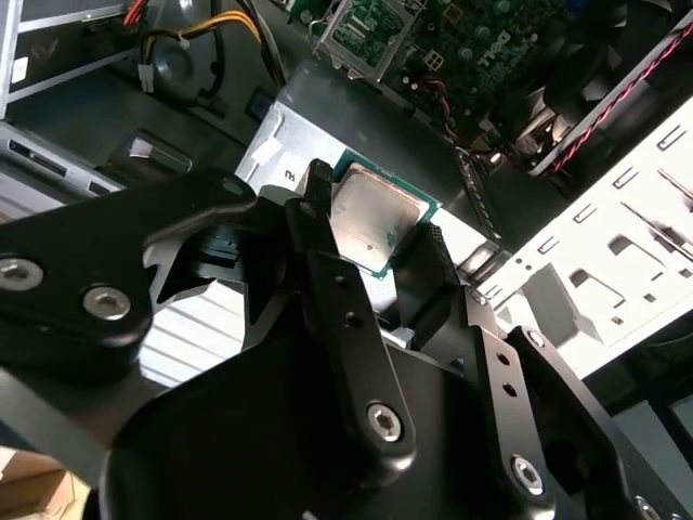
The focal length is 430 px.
<question>which of point (226, 412) and point (390, 259) does the camera see from farther away</question>
<answer>Point (390, 259)</answer>
<question>How far back from the lens is point (418, 430)?</question>
<answer>75 millimeters</answer>
<question>Let me know how far beyond the cpu at (374, 222) point (539, 30) sits along the viewing direction.</question>
<answer>142 millimeters</answer>
<question>Could you estimate how far point (636, 254) is from the camera?</question>
<answer>396 millimeters</answer>
<question>Which of point (638, 308) or point (607, 77) is the shorter distance from the camera?</question>
<answer>Point (607, 77)</answer>
<question>How much distance lies between point (539, 30) and the cpu at (374, 222), point to point?</question>
<answer>236 millimeters</answer>
